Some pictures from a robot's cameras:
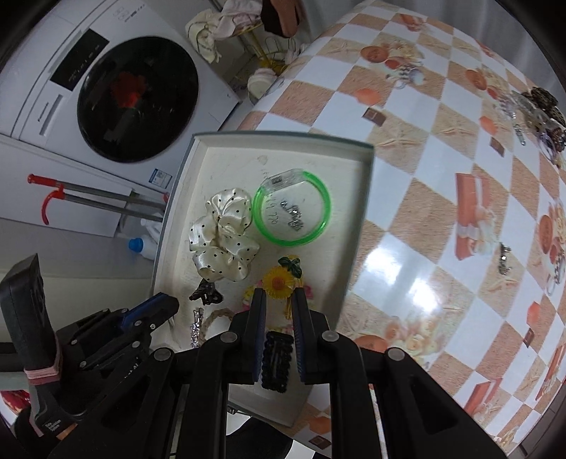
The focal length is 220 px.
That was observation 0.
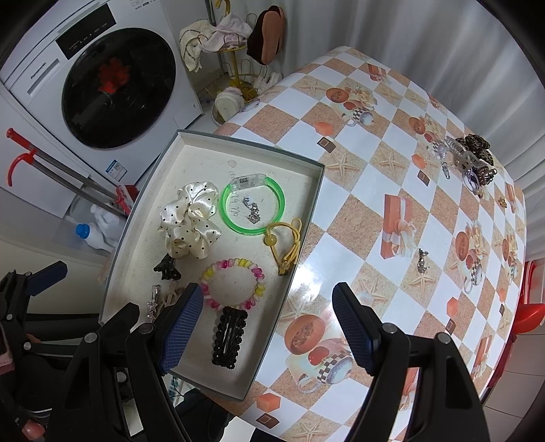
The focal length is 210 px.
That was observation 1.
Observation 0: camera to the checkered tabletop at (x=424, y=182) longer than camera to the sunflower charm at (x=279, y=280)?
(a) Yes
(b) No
a
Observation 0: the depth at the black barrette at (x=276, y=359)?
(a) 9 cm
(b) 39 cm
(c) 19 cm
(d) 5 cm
c
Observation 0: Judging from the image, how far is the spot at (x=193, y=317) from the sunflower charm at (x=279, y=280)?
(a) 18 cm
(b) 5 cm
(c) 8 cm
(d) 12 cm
a
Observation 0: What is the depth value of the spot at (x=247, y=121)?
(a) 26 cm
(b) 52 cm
a
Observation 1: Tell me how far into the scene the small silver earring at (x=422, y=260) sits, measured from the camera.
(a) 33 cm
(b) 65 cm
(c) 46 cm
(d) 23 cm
d
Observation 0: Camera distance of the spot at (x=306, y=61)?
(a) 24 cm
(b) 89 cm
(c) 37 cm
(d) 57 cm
a
